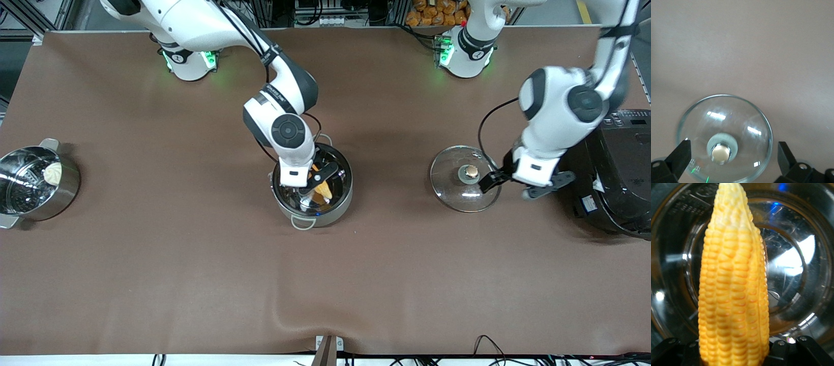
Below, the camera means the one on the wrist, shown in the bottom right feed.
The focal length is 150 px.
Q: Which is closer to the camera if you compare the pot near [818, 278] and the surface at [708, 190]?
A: The surface at [708, 190]
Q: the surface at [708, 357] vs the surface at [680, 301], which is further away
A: The surface at [680, 301]
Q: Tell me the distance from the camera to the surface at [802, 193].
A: About 6.7in
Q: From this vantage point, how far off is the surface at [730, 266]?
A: About 3.3in
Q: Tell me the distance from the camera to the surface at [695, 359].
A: About 3.5in
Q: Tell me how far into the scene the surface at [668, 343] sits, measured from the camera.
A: About 4.5in
